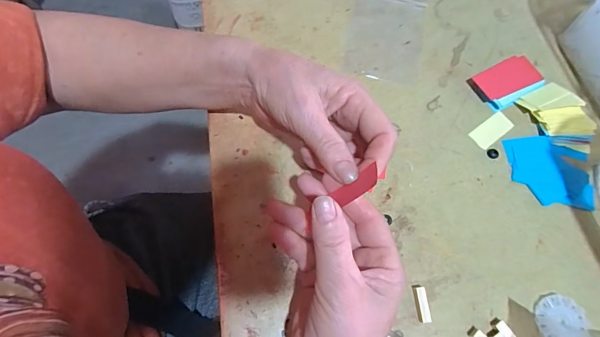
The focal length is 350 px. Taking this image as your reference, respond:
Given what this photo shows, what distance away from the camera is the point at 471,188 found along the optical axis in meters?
0.324

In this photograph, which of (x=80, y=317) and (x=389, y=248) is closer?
(x=389, y=248)

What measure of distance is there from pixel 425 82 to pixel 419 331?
0.773 ft

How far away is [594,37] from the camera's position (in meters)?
0.348

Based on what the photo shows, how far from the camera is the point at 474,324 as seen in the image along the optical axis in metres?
0.281

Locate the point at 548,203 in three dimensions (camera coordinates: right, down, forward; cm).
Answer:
(22.5, 3.2, 32.0)

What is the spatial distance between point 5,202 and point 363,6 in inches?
14.78

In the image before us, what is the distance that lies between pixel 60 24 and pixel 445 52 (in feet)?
1.203

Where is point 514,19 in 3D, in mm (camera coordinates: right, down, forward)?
(244, -170, 401)

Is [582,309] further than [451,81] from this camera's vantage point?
No

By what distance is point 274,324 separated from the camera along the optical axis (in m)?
0.273

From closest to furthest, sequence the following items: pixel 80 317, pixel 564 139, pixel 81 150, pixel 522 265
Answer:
pixel 80 317 < pixel 522 265 < pixel 564 139 < pixel 81 150

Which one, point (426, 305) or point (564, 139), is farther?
point (564, 139)

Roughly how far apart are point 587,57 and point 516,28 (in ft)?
0.251

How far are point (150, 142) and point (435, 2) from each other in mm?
956

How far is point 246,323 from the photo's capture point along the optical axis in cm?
27.1

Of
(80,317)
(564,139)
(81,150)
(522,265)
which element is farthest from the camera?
(81,150)

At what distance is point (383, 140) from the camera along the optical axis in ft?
0.788

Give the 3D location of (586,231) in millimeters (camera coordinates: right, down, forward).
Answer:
(254, 56, 313)

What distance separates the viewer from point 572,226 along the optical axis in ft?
1.030

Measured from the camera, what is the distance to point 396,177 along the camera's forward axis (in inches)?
12.75

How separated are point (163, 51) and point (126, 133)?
99.3cm

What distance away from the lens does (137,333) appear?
0.356 meters
